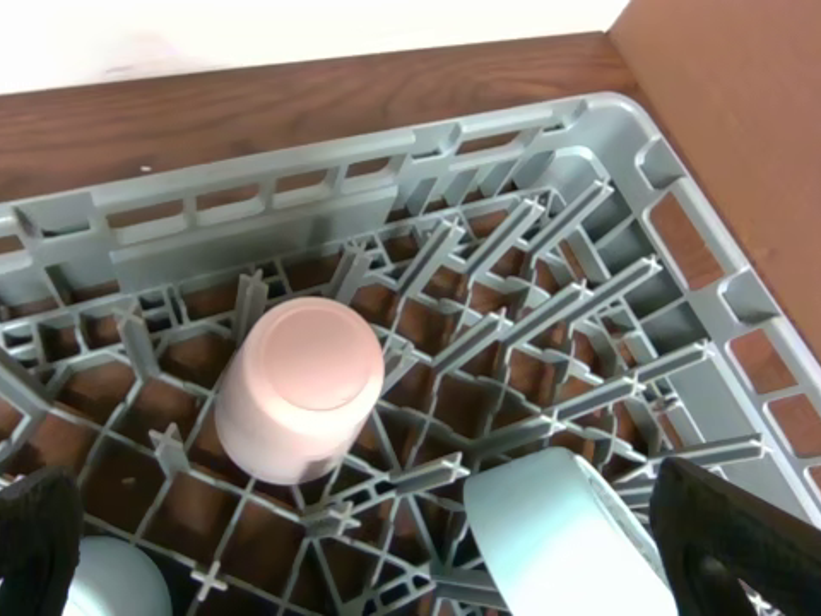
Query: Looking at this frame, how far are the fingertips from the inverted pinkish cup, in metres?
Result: approx 0.122 m
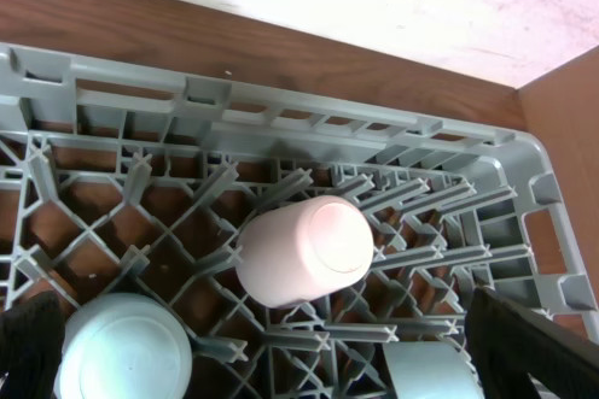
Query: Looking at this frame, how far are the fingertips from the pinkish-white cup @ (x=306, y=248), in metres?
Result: approx 0.137 m
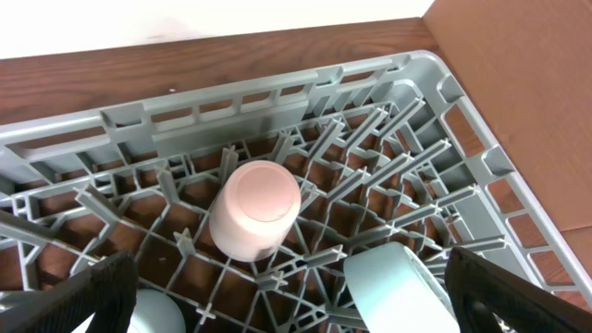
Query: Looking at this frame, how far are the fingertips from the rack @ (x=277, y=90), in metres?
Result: approx 0.219 m
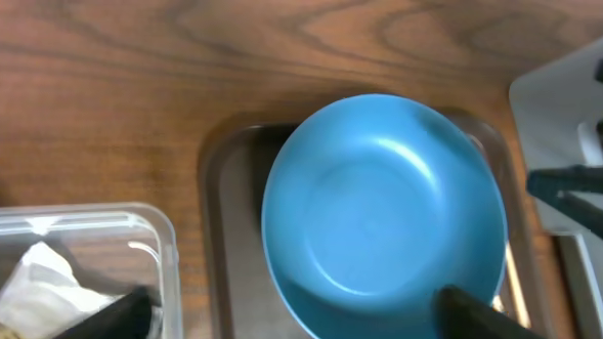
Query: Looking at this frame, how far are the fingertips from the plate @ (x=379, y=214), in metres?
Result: approx 0.214 m
